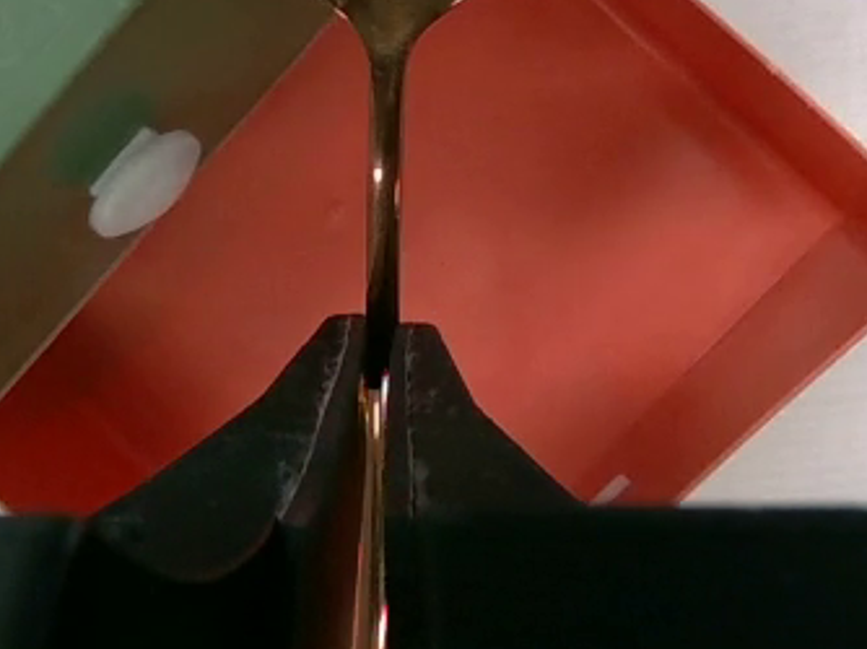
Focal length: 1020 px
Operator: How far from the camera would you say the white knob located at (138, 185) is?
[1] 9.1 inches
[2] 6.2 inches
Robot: [2] 6.2 inches
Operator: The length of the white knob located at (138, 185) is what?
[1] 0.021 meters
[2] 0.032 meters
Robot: [1] 0.021 meters
